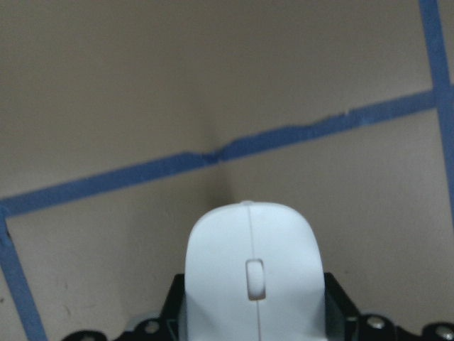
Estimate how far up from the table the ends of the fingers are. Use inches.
0.8 inches.
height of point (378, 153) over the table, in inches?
0.0 inches.
